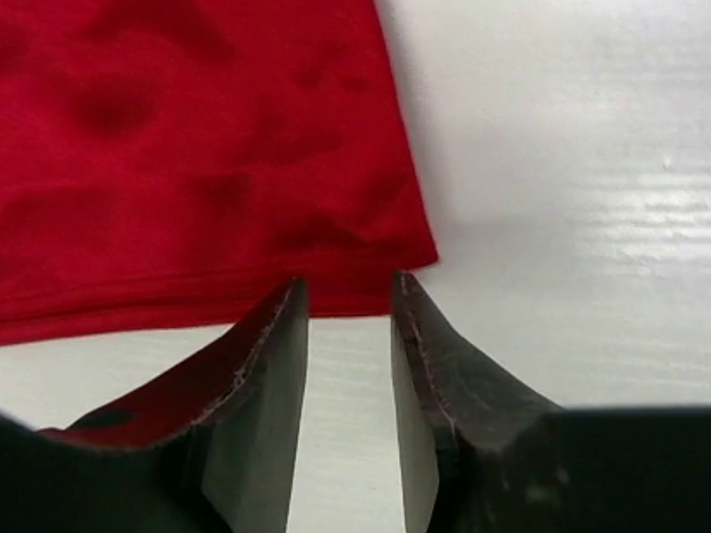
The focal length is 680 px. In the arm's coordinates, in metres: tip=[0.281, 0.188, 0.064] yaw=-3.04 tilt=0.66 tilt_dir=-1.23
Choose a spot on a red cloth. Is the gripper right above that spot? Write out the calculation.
Red cloth: pixel (111, 109)
Going straight down, the gripper lands at: (378, 240)
Offset right in the picture: about -0.075 m
Offset up in the picture: about 0.037 m
Picture right, in the arm's axes = (cos(yaw), sin(yaw)) = (cos(-3.04), sin(-3.04)) = (-0.995, -0.101)
Picture up, in the arm's axes = (-sin(yaw), cos(yaw)) = (0.101, -0.995)
Move = offset right * picture right + offset up * picture up = -0.075 * (-0.995, -0.101) + 0.037 * (0.101, -0.995) = (0.078, -0.029) m
New position = tip + move = (0.281, 0.188) + (0.078, -0.029) = (0.359, 0.159) m
Distance to move = sqrt(0.078^2 + (-0.029)^2) = 0.083 m
Lined up (within 0.02 m)? 0.083 >= 0.02, so no
